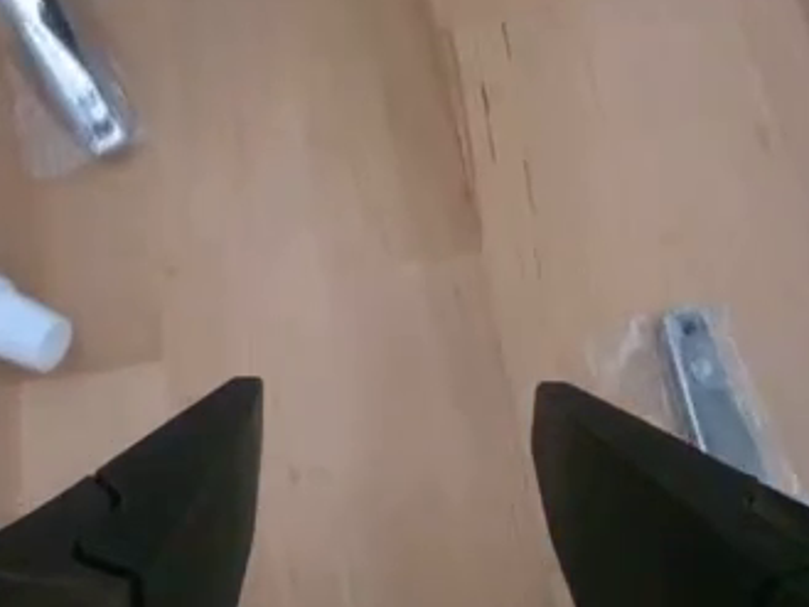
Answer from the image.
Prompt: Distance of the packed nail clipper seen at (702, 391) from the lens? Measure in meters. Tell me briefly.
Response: About 0.20 m.

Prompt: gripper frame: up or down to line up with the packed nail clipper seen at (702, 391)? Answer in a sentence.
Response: Move the gripper down.

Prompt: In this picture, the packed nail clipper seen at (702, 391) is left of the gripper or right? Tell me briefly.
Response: Easy: right.

